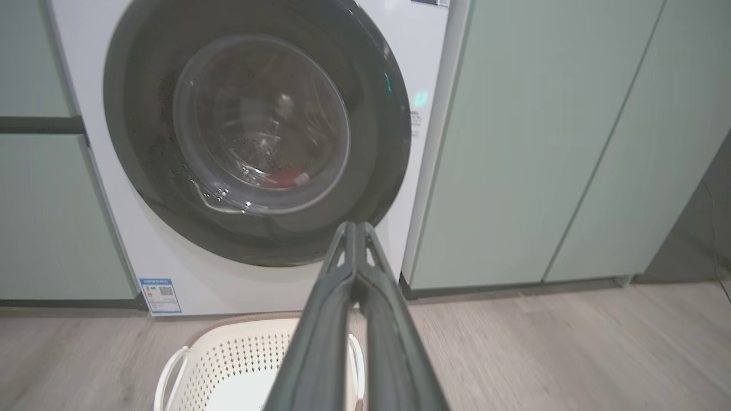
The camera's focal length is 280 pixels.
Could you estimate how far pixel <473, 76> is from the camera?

50.2 centimeters

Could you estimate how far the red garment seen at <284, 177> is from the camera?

55.3 centimeters

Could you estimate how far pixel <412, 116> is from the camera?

51.0 centimeters

